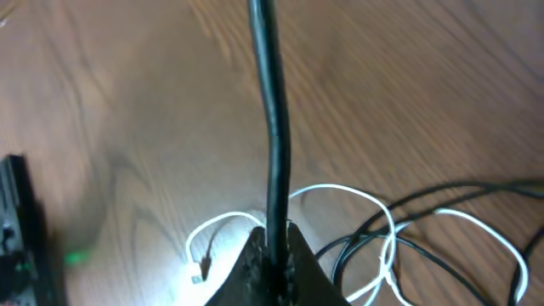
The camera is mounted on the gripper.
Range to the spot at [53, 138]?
0.45 metres

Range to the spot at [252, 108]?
0.33 metres

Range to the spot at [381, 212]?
0.26 metres

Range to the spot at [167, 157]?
0.36 metres

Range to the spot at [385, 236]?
0.25 metres

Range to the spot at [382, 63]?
0.29 metres

